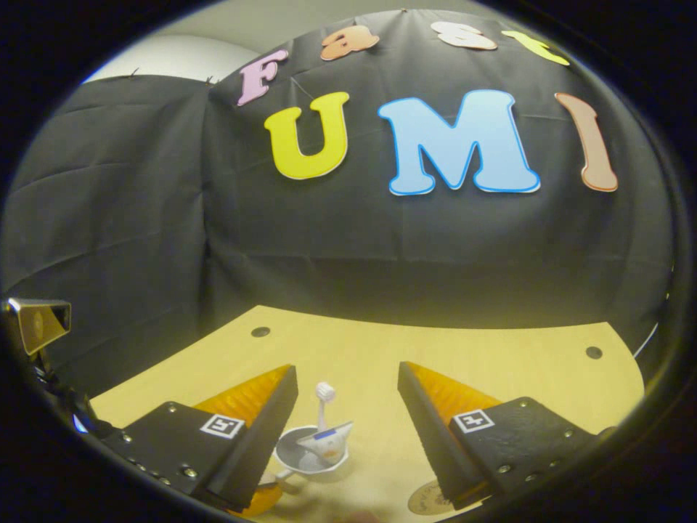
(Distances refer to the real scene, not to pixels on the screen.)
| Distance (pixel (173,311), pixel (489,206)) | 113.3 cm. |
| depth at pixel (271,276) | 83.6 cm. |
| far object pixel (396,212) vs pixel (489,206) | Pixel (396,212). |
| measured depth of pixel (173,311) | 73.4 cm. |
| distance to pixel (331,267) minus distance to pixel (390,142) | 17.7 cm. |
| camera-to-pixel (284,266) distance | 79.4 cm. |
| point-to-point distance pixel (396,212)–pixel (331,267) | 27.3 cm. |
